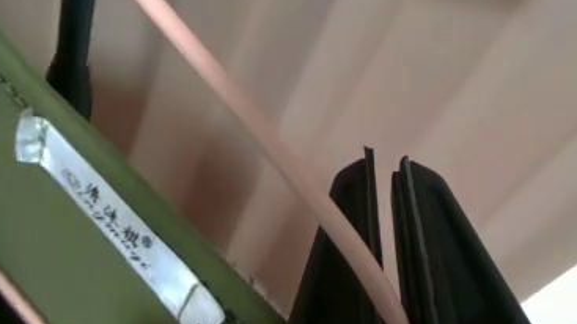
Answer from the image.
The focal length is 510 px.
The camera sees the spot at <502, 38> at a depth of 64.9 cm.
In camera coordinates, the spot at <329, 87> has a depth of 69.2 cm.
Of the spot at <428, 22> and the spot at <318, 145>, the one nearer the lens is the spot at <428, 22>.
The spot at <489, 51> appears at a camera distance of 66.1 cm.
